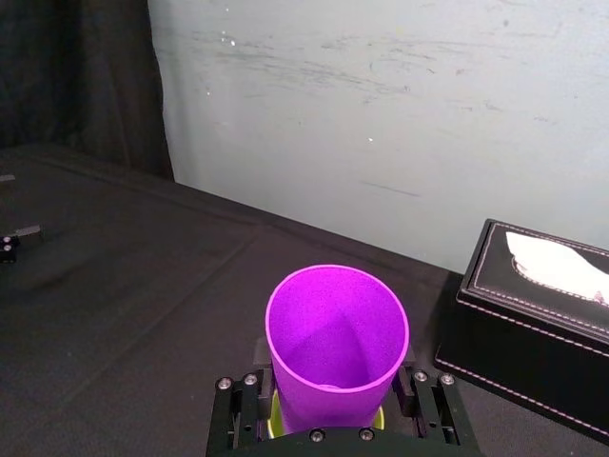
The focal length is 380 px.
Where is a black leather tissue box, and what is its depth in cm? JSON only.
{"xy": [525, 337], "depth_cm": 27.5}
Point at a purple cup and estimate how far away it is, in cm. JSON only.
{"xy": [337, 324], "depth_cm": 18.8}
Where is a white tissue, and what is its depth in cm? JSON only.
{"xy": [550, 264], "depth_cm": 29.6}
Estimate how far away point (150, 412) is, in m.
0.30
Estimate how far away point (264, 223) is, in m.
0.53
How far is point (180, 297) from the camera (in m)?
0.41
